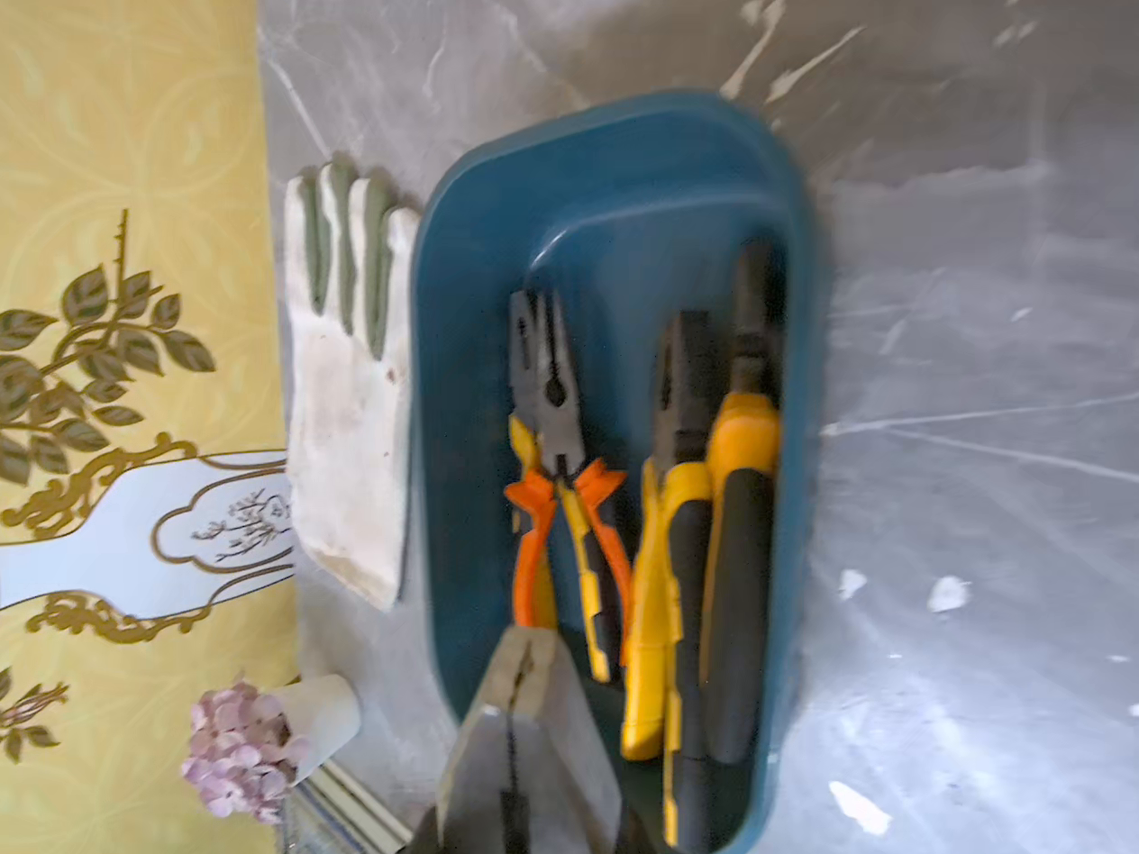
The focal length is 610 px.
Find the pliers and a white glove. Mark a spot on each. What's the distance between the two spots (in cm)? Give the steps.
Pliers: at (568, 476), depth: about 27.7 cm
White glove: at (346, 231), depth: about 37.5 cm
Gap in the image plane: about 19.3 cm
Depth gap = 37.5 - 27.7 = 9.8 cm
Total distance = sqrt(gap in the image plane^2 + depth gap^2) = sqrt(19.3^2 + 9.8^2) = 21.6 cm
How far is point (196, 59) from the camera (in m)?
0.448
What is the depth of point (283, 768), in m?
0.424
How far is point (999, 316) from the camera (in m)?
0.185
